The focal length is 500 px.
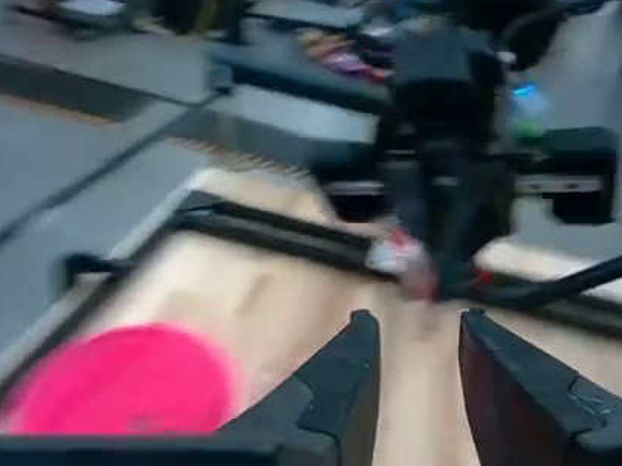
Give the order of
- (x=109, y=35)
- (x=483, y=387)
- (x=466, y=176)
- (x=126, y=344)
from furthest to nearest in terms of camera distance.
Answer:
(x=109, y=35) → (x=126, y=344) → (x=466, y=176) → (x=483, y=387)

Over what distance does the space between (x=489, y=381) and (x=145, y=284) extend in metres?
0.595

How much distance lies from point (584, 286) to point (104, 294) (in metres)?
0.593

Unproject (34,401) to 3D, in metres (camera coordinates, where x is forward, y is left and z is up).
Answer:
(0.369, 0.192, -0.118)

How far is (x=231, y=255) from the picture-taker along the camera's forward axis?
2.275ft

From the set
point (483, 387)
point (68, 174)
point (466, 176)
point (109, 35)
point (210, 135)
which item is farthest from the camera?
point (109, 35)

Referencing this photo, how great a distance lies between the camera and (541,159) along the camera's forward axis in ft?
0.883

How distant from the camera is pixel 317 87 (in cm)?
92.2

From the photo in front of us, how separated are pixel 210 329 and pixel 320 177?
0.317 meters

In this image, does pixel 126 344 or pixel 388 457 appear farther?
pixel 388 457

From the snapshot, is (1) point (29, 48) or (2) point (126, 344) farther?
(1) point (29, 48)

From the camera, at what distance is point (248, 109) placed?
3.265m

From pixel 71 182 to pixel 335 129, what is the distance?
152.6 cm

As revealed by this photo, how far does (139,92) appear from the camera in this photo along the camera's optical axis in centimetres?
327.3

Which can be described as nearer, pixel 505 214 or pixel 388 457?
pixel 505 214

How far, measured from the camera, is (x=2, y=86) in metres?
3.084

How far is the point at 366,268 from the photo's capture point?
686 mm

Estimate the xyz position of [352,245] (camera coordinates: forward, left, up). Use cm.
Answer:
(72.1, -6.2, -1.8)

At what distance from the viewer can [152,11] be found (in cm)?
435.3

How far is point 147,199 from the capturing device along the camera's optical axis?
2.326 metres

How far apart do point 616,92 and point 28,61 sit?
16.140 feet

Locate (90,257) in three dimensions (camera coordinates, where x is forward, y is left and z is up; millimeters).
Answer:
(610, 252, -29)

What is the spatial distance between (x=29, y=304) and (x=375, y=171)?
68.06 inches
